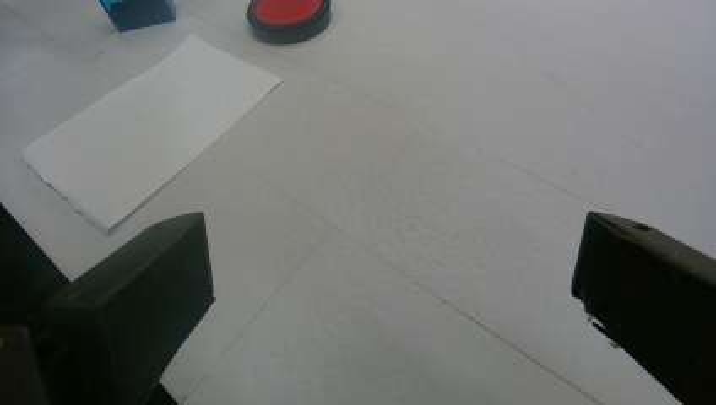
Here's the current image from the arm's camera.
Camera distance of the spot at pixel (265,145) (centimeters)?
24 cm

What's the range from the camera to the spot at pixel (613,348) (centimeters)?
16 cm

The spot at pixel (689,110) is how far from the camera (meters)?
0.23 m

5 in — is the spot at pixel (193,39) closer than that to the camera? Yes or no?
no

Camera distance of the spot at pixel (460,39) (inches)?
11 in

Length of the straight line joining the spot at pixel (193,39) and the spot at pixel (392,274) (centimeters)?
26 cm

